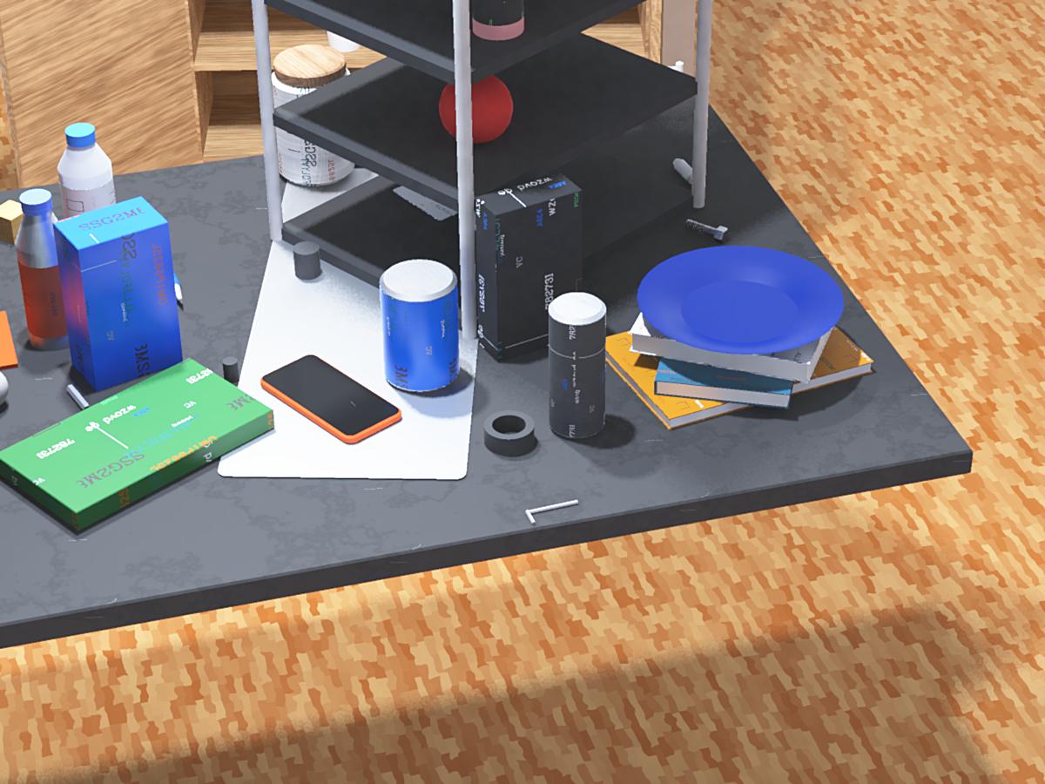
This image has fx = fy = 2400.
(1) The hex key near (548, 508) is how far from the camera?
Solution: 2.16 meters.
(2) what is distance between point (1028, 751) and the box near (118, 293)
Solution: 1.44 meters.
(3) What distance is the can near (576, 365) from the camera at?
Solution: 2.21 meters.
